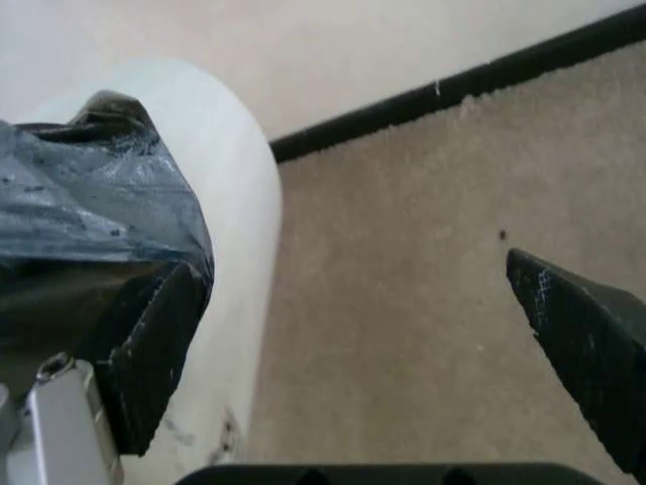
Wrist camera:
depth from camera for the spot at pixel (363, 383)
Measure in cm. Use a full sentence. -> The range from the camera to the spot at pixel (363, 383) is 50.8 cm.
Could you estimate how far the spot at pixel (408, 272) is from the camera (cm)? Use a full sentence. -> In this image, the depth of the spot at pixel (408, 272) is roughly 52.5 cm.
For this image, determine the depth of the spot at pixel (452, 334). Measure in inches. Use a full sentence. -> The distance from the camera to the spot at pixel (452, 334) is 18.8 in.
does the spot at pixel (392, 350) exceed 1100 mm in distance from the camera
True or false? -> false
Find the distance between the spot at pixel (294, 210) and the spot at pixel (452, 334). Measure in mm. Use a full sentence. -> From the spot at pixel (294, 210) to the spot at pixel (452, 334) it is 329 mm.
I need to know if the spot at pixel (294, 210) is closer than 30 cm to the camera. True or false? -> false
